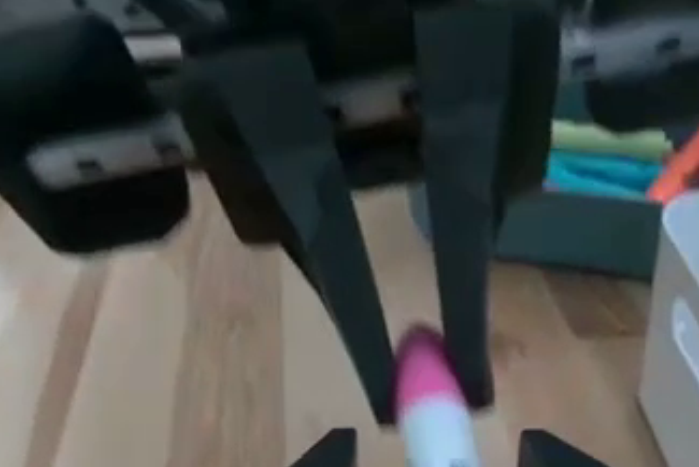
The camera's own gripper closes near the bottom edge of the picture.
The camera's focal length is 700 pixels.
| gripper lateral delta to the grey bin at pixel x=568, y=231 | Right: 8.0 cm |
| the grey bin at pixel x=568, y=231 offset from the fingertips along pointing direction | 22.6 cm |
